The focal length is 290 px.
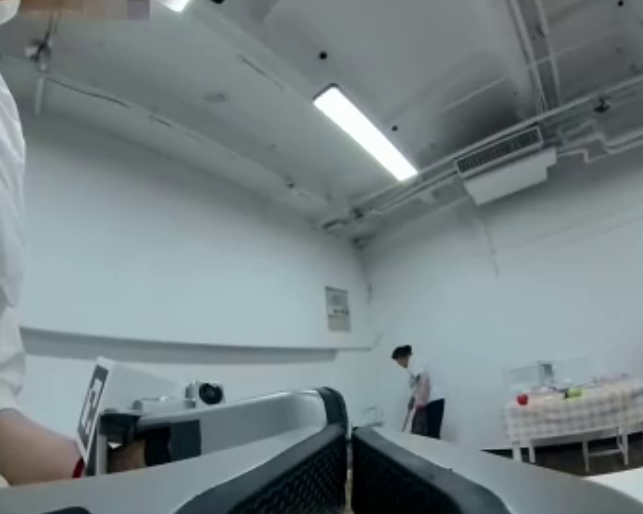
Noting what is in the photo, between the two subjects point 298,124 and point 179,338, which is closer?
point 179,338

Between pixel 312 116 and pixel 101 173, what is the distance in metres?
1.777

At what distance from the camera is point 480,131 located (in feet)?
8.840

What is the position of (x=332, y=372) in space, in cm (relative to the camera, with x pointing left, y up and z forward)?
(-11.5, -130.5, 306.5)

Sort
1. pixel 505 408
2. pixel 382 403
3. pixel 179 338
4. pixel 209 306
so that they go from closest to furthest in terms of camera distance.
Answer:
pixel 505 408 → pixel 179 338 → pixel 209 306 → pixel 382 403

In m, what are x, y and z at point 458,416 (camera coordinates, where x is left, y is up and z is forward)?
(-1.509, -1.771, 2.682)

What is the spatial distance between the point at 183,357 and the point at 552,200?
3.925 meters

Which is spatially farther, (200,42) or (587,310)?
(587,310)

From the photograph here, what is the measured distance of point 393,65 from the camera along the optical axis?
2079 mm

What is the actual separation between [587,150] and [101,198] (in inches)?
162.51

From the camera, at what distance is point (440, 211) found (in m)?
3.465

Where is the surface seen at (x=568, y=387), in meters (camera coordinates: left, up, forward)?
(-1.719, -0.891, 1.455)

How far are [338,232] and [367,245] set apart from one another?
586mm

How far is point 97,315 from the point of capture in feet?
5.479

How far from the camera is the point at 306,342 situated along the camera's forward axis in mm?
2878

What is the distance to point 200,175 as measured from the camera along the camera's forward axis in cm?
261.8

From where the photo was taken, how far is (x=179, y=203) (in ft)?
7.805

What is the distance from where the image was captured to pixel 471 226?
10.378 ft

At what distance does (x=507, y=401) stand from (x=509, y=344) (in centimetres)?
61.0

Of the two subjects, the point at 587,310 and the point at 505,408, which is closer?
the point at 505,408

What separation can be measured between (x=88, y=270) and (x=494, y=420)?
152.46 inches

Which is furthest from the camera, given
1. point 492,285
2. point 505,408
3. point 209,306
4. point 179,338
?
point 492,285

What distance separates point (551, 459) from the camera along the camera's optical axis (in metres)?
1.770
